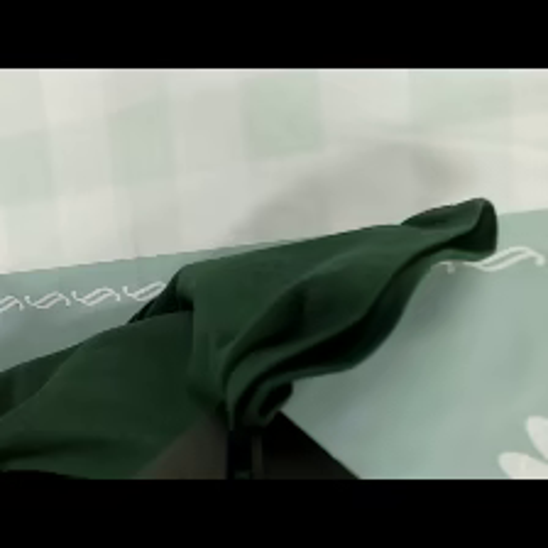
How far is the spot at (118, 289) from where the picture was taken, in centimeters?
approximately 31.6 centimeters

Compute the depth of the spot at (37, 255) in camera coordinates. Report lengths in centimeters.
approximately 33.5 centimeters

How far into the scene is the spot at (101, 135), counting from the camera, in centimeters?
approximately 30.8 centimeters

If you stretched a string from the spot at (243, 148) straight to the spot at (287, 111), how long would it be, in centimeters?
approximately 2.8 centimeters

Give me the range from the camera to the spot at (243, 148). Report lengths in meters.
approximately 0.279 meters

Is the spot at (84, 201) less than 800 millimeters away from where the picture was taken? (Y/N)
Y

